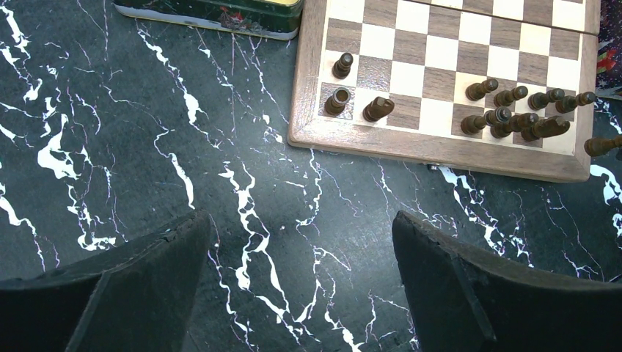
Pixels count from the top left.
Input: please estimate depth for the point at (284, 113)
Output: roughly 11.7 in
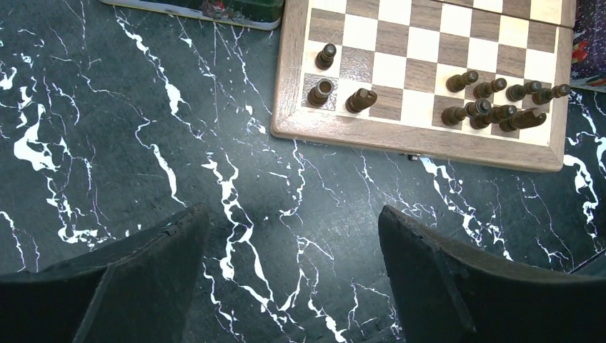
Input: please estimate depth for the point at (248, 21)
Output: roughly 10.9 in
